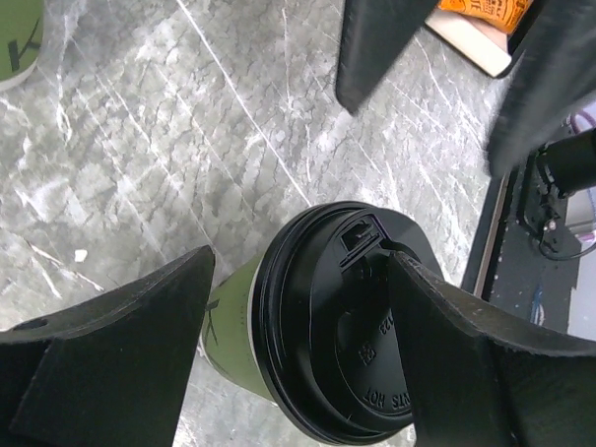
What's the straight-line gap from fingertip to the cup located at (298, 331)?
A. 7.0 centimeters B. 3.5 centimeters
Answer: B
